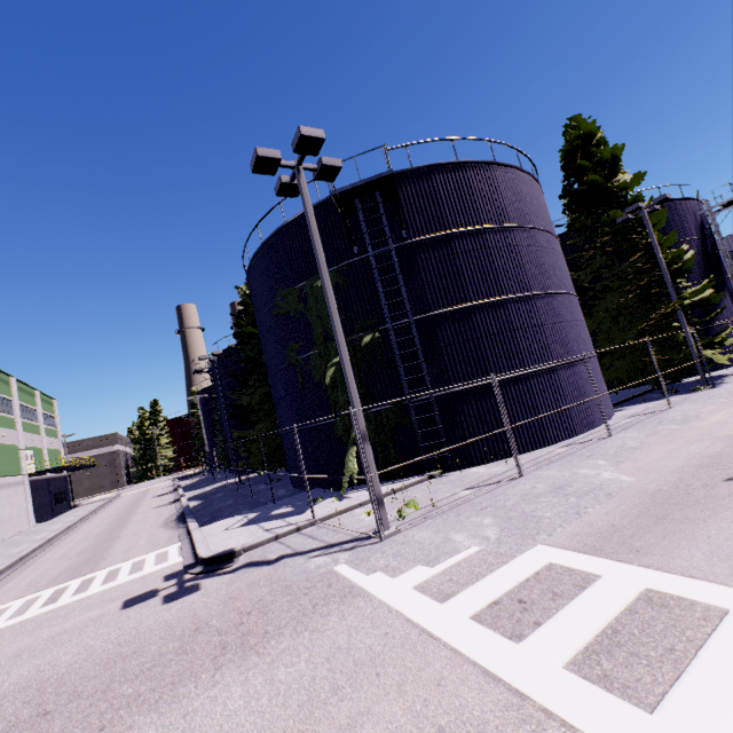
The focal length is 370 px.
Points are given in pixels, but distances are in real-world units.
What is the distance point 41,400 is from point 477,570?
58363 millimetres

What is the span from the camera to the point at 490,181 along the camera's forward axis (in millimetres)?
15859

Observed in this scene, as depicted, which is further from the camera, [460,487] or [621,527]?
[460,487]

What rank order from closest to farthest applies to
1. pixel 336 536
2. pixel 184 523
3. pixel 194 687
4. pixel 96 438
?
1. pixel 194 687
2. pixel 336 536
3. pixel 184 523
4. pixel 96 438

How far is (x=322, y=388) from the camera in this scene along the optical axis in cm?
1600

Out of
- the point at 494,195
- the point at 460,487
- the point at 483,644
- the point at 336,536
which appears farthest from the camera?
the point at 494,195

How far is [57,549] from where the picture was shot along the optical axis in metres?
19.5

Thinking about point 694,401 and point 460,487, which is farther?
point 694,401

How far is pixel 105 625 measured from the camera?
7.88 m

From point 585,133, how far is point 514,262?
14801mm

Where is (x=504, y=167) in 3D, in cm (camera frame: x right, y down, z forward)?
(621, -894, 1648)

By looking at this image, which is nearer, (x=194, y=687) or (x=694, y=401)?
(x=194, y=687)

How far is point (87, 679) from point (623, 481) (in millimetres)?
11166

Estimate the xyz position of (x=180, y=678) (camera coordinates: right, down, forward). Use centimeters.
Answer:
(-271, 454, 533)

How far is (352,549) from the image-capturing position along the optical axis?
8.50 metres

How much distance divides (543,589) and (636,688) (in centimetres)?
190

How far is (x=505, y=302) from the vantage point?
14805 mm

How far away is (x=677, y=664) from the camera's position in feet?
11.6

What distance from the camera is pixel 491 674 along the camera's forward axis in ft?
13.1

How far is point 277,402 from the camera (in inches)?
763

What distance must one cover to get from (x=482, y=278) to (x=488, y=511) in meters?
9.45

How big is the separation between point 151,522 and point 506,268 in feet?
73.9

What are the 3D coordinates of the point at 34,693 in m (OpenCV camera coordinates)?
(-5.34, 5.26, 5.90)
